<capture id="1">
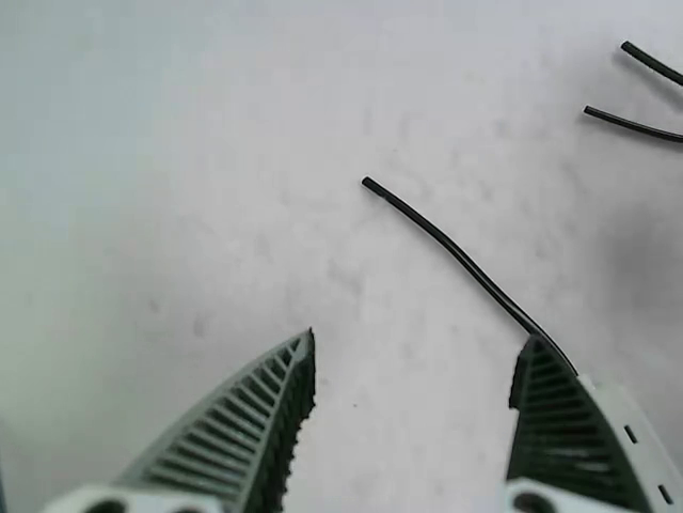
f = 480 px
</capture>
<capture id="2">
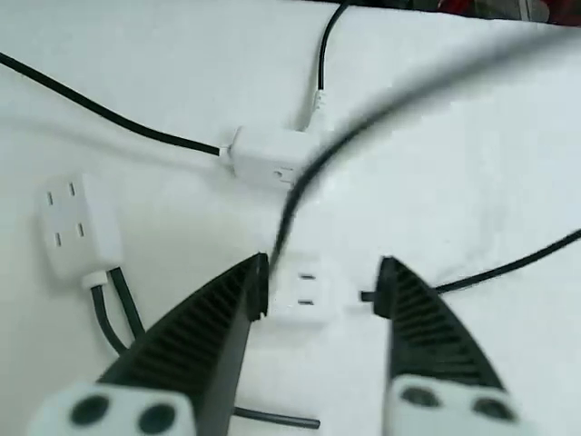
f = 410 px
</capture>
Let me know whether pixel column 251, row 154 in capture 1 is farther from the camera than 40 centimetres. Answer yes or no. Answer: no
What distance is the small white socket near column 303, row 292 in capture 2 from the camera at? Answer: I'd estimate 19.8 centimetres.
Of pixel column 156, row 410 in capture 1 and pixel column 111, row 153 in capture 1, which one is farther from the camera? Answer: Pixel column 111, row 153 in capture 1, it's more distant.
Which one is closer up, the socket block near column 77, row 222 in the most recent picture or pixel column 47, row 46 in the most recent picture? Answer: The closer one is the socket block near column 77, row 222 in the most recent picture.
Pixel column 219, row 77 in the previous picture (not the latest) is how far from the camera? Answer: I'd estimate 28.4 centimetres.
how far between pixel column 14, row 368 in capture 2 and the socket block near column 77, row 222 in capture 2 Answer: About 7.4 centimetres apart.
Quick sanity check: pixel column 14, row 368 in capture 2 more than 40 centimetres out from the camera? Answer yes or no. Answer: no
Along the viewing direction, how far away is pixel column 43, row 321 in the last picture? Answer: It's roughly 19.9 centimetres from the lens.
